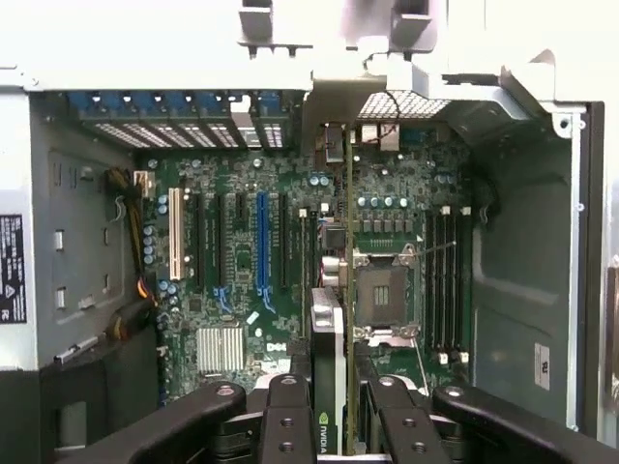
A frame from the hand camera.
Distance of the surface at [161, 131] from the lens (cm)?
29.4cm
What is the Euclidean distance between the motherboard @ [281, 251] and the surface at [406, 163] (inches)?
5.9in
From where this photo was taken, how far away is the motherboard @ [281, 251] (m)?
0.362m
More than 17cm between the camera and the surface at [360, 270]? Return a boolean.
true
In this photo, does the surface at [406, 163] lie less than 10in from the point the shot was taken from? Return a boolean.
false
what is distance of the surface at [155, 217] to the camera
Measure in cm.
36.3cm
